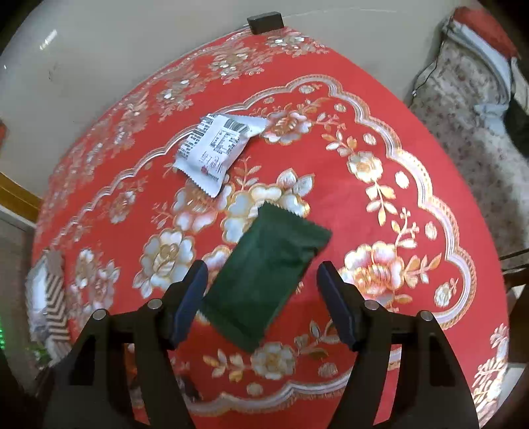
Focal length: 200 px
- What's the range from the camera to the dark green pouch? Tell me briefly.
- 13 cm.
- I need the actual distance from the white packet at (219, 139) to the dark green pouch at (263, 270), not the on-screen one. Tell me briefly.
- Roughly 11 cm in a straight line.
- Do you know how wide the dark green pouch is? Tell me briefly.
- About 5 cm.
